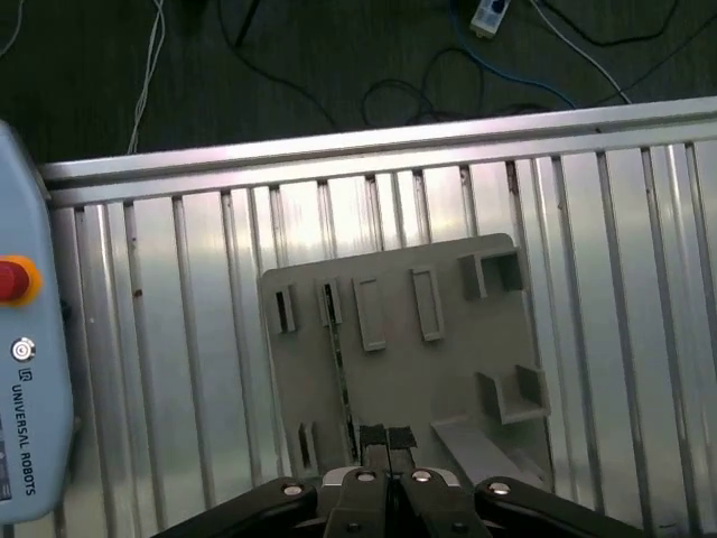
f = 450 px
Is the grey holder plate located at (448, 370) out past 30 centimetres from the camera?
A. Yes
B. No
A
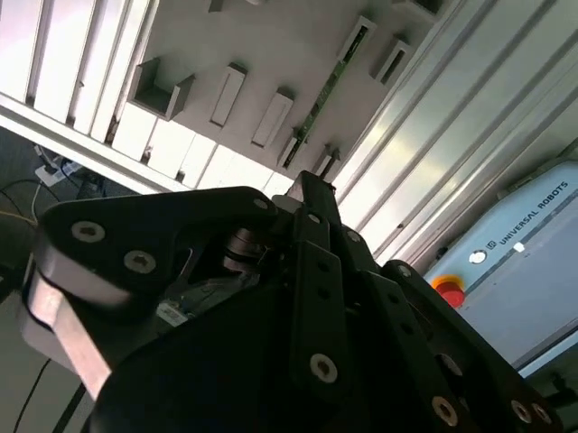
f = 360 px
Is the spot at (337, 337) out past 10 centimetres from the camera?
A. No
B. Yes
A
